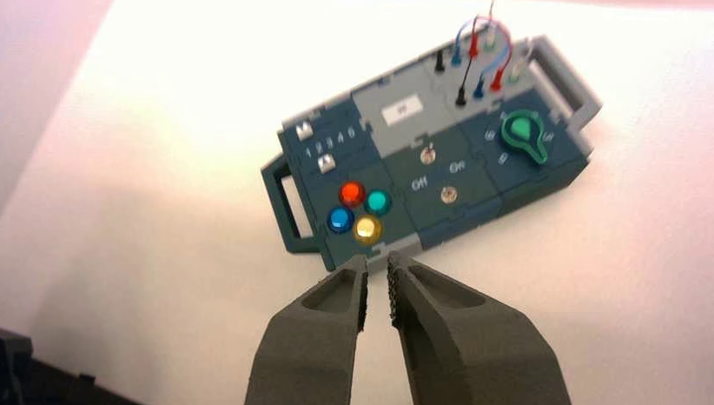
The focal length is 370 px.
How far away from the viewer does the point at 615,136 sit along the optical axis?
0.475 m

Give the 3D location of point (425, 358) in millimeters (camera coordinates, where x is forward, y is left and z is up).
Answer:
(109, -20, -46)

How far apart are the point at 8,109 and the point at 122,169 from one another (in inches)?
9.15

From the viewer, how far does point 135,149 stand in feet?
2.097

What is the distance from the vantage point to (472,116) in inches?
17.18

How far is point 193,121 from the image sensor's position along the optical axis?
63.1 centimetres

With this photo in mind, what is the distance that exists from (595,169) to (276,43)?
53.4 centimetres

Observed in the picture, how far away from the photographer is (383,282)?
48.4cm

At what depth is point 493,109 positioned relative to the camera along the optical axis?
1.417ft

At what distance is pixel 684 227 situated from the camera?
0.428 m

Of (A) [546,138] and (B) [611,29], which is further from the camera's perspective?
(B) [611,29]

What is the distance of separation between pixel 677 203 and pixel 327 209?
0.417 m

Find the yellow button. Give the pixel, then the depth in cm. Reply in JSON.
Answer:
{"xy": [368, 229], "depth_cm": 41.1}

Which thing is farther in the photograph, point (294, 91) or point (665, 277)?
point (294, 91)

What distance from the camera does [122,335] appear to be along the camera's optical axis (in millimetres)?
540

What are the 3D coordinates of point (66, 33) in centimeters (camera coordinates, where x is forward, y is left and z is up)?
(70.5, 56.2, 32.8)

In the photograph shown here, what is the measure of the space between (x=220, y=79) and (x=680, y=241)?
27.78 inches

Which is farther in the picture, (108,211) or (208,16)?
(208,16)
